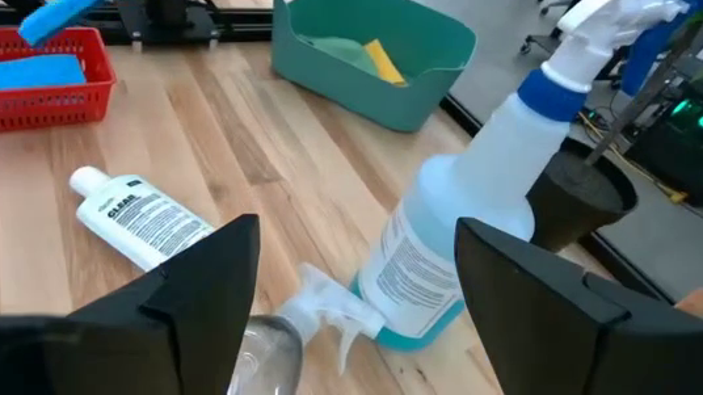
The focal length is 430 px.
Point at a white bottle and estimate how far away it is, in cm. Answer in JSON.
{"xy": [143, 223], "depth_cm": 35.0}
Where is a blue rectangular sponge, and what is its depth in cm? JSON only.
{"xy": [42, 71], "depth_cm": 44.6}
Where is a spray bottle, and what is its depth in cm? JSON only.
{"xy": [472, 184], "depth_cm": 26.5}
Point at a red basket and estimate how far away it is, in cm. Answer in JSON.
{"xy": [0, 110], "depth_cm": 40.0}
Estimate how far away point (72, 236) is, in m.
0.361
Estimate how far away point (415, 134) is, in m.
0.608
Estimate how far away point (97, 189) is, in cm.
36.4
